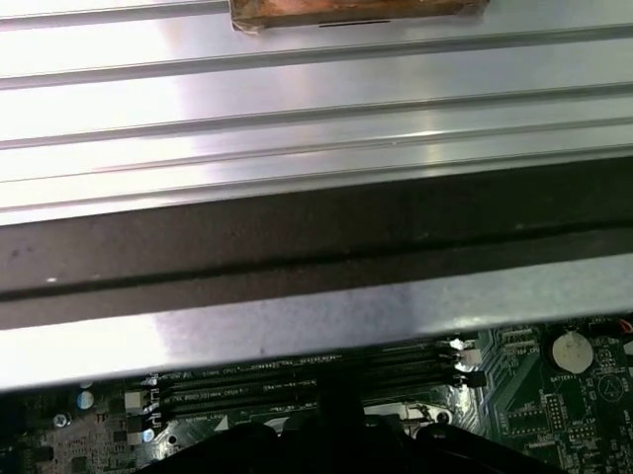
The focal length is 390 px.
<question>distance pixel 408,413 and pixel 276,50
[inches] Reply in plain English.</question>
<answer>distance from pixel 408,413 to pixel 276,50 is roughly 8.5 inches</answer>
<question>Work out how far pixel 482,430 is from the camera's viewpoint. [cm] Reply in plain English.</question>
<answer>Relative to the camera, pixel 482,430 sits at a depth of 18.4 centimeters.</answer>
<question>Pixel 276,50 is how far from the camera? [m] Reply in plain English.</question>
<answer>The depth of pixel 276,50 is 0.240 meters.</answer>
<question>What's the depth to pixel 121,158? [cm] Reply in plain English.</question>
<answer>Along the camera's viewing axis, pixel 121,158 is 22.7 centimeters out.</answer>
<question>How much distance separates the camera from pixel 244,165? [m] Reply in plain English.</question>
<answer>The depth of pixel 244,165 is 0.228 meters.</answer>
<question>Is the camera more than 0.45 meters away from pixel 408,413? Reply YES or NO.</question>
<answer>NO.</answer>
